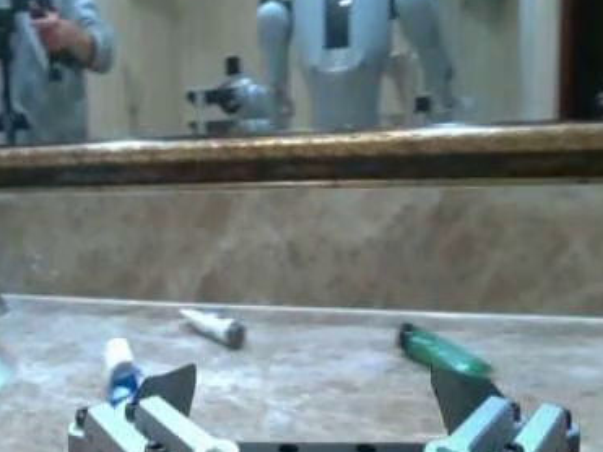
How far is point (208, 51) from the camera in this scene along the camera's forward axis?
9.476 ft

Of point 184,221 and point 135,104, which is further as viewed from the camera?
point 135,104

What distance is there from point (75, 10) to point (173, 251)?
1211 millimetres

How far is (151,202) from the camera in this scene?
0.747 m

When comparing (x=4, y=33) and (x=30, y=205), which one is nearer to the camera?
(x=30, y=205)

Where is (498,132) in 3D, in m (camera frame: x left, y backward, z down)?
(-0.229, -0.621, -0.081)

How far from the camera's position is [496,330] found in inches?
24.48

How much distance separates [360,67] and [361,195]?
2.583 ft

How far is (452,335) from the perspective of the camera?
0.617m

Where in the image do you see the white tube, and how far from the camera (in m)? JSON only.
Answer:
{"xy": [122, 369], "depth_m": 0.513}

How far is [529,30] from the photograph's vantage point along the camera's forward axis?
75.50 inches

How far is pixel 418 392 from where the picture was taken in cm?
51.1

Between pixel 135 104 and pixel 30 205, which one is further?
pixel 135 104

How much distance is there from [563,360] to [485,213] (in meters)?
0.157

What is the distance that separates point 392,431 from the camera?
0.452 metres

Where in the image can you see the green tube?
(442, 353)

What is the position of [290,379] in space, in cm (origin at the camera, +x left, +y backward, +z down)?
(1.2, -54.4, 11.8)

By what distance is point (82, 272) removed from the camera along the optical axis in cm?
78.2

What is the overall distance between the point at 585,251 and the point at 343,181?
0.293 meters
